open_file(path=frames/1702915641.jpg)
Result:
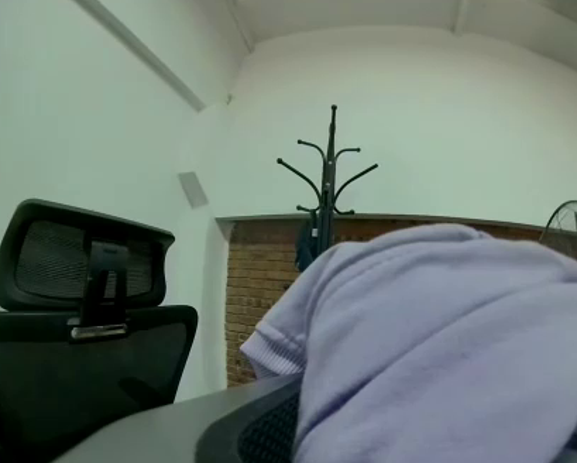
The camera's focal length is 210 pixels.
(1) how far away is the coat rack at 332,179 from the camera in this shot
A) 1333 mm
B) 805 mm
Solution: B)
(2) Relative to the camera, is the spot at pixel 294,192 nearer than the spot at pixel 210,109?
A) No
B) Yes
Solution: B)
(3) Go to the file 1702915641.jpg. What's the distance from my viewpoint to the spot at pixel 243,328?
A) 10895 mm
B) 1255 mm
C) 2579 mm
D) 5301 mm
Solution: B)
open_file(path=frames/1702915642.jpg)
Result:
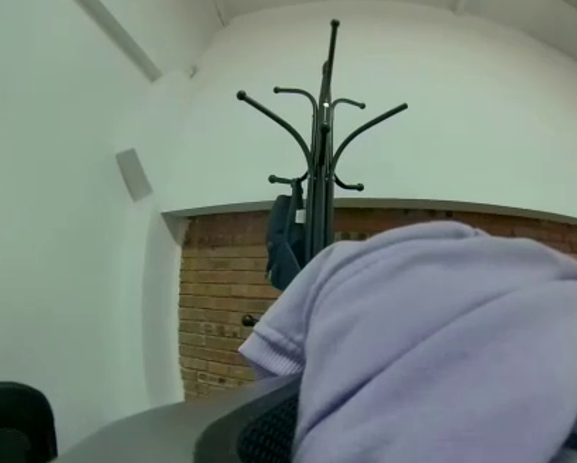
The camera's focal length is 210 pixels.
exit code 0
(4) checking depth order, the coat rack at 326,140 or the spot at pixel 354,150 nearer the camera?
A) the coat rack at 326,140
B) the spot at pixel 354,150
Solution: A)
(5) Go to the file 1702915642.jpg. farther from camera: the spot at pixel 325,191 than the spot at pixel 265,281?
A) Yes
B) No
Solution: B)
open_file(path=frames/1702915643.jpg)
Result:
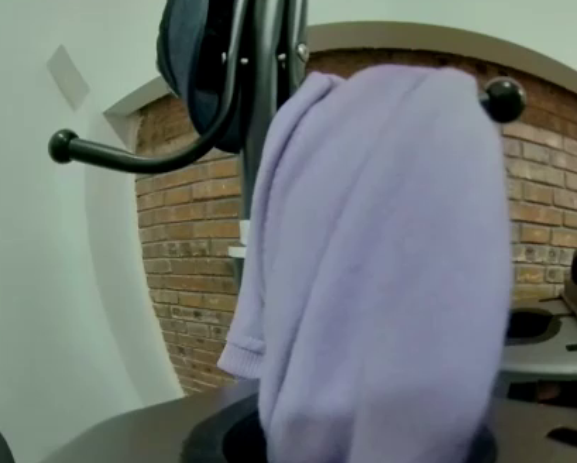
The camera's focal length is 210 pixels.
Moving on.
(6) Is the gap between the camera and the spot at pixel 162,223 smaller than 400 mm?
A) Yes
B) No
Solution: B)
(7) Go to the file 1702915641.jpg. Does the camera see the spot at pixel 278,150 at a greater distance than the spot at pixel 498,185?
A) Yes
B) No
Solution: A)
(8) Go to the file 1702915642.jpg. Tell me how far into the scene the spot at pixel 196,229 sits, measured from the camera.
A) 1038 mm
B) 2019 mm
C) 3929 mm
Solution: A)
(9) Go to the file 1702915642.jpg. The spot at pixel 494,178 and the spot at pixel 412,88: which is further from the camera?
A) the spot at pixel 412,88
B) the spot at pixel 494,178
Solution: A)
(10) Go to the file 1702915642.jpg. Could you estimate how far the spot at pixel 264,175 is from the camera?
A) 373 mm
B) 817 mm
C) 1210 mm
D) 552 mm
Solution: B)
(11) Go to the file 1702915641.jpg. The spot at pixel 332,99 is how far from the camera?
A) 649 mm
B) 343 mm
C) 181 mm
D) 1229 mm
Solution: D)
